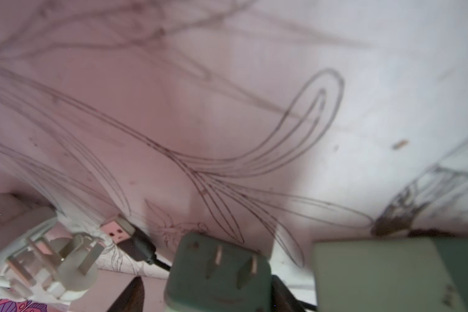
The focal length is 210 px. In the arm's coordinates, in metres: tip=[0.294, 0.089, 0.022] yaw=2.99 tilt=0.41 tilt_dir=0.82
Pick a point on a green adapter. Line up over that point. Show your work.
Green adapter: pixel (218, 286)
Going straight down, the gripper lands at: (205, 289)
Error right in the image ≈ 0.006 m
Error up in the image ≈ 0.012 m
Image right, in the arm's axes = (cos(yaw), sin(yaw)) = (cos(2.99), sin(2.99)) = (-0.989, 0.151)
Image up, in the arm's axes = (-sin(yaw), cos(yaw)) = (-0.151, -0.989)
Move = error right · image right + error up · image up = 0.006 · (-0.989, 0.151) + 0.012 · (-0.151, -0.989) = (-0.008, -0.011) m
New position = tip + move = (0.294, 0.089) + (-0.008, -0.011) = (0.286, 0.078) m
Length of the move = √((-0.008)² + (-0.011)²) = 0.014 m
Lined up to begin with (within 0.02 m)? 0.014 < 0.02, so yes
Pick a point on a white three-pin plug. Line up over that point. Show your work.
White three-pin plug: pixel (15, 238)
Going straight down, the gripper lands at: (205, 289)
Error right in the image ≈ -0.081 m
Error up in the image ≈ 0.021 m
Image right, in the arm's axes = (cos(yaw), sin(yaw)) = (cos(2.99), sin(2.99)) = (-0.989, 0.151)
Image up, in the arm's axes = (-sin(yaw), cos(yaw)) = (-0.151, -0.989)
Move = error right · image right + error up · image up = -0.081 · (-0.989, 0.151) + 0.021 · (-0.151, -0.989) = (0.077, -0.033) m
New position = tip + move = (0.294, 0.089) + (0.077, -0.033) = (0.371, 0.056) m
Length of the move = √(0.077² + (-0.033)²) = 0.084 m
Lined up to begin with (within 0.02 m)? 0.084 ≥ 0.02, so no
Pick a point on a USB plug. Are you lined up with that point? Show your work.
USB plug: pixel (121, 232)
Going straight down, the gripper lands at: (205, 289)
Error right in the image ≈ -0.045 m
Error up in the image ≈ 0.009 m
Image right, in the arm's axes = (cos(yaw), sin(yaw)) = (cos(2.99), sin(2.99)) = (-0.989, 0.151)
Image up, in the arm's axes = (-sin(yaw), cos(yaw)) = (-0.151, -0.989)
Move = error right · image right + error up · image up = -0.045 · (-0.989, 0.151) + 0.009 · (-0.151, -0.989) = (0.043, -0.016) m
New position = tip + move = (0.294, 0.089) + (0.043, -0.016) = (0.337, 0.073) m
Length of the move = √(0.043² + (-0.016)²) = 0.046 m
Lined up (within 0.02 m)? 0.046 ≥ 0.02, so no
